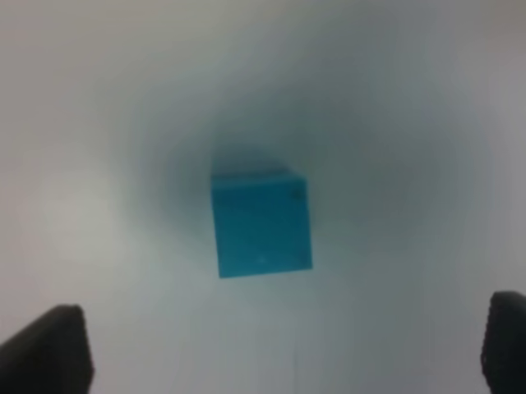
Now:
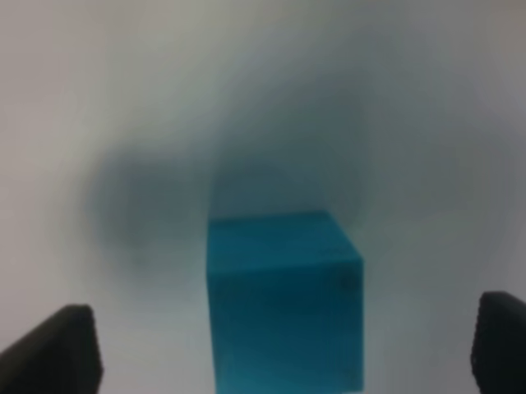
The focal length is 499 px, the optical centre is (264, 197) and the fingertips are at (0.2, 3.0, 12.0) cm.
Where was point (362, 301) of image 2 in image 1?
[306, 208]
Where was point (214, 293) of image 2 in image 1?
[216, 201]
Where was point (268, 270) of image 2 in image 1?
[248, 187]
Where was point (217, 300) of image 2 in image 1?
[218, 206]
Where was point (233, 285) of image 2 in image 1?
[227, 196]
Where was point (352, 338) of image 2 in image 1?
[301, 232]
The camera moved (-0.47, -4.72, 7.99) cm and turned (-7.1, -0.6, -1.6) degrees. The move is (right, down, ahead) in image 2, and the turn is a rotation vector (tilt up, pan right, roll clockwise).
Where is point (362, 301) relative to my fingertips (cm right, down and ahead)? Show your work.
In image 1: (306, 208)
Lens distortion: small
With the camera's turn undone = (306, 208) rotated by (7.1, 0.6, 1.6) degrees = (312, 147)
Parallax in y = 147 - 301 = -154 px
Pixels from centre = 147 - 197 = -50 px
Depth = (focal length * move down - pixels from centre * move ahead) / parallax = (499 * (-4.72) - (-50) * 7.99) / (-154) = (-2355.28 - (-399.5)) / (-154) = -1955.78 / (-154) = 12.7 cm
Right of the camera = (x - centre x) * depth / focal length = (362 - 264) * 12.7 / 499 = 2.5 cm
Down from the camera = (y - centre y) * depth / focal length = (301 - 197) * 12.7 / 499 = 2.6 cm
From the fingertips = (right, down, depth) - fingertips = (2.5, 2.6, 12.7) - (0.2, 3.0, 12.0) = (2.3, -0.4, 0.7) cm
Between the fingers? maybe
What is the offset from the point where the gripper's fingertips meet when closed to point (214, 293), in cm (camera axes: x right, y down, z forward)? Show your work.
In image 1: (216, 201)
Lens distortion: small
With the camera's turn undone = (216, 201) rotated by (7.1, 0.6, 1.6) degrees = (222, 138)
Parallax in y = 138 - 293 = -155 px
Pixels from centre = 138 - 197 = -59 px
Depth = (focal length * move down - pixels from centre * move ahead) / parallax = (499 * (-4.72) - (-59) * 7.99) / (-155) = (-2355.28 - (-471.41)) / (-155) = -1883.87 / (-155) = 12.2 cm
Right of the camera = (x - centre x) * depth / focal length = (214 - 264) * 12.2 / 499 = -1.2 cm
Down from the camera = (y - centre y) * depth / focal length = (293 - 197) * 12.2 / 499 = 2.3 cm
From the fingertips = (right, down, depth) - fingertips = (-1.2, 2.3, 12.2) - (0.2, 3.0, 12.0) = (-1.4, -0.7, 0.2) cm
Between the fingers? yes
